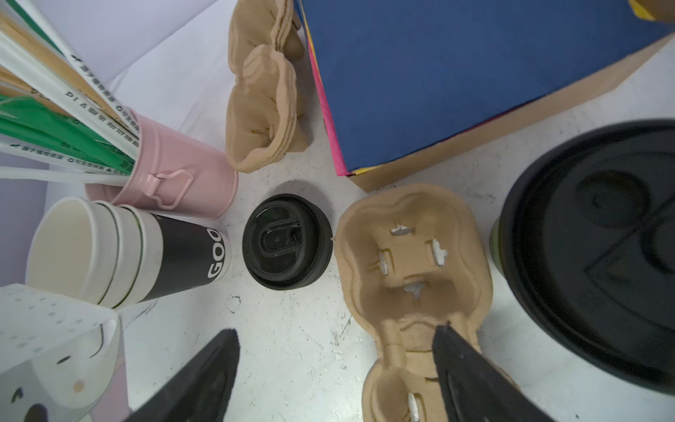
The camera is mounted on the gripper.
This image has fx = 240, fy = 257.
Question: To help someone find the brown two-cup carrier, should I tell them to look left of the loose black lid in the image?
(A) yes
(B) no
Answer: (B)

Question: Which side of the loose black lid would I tap, left or right as seen in the image, to move it closer to the brown two-cup carrier?
(A) left
(B) right
Answer: (A)

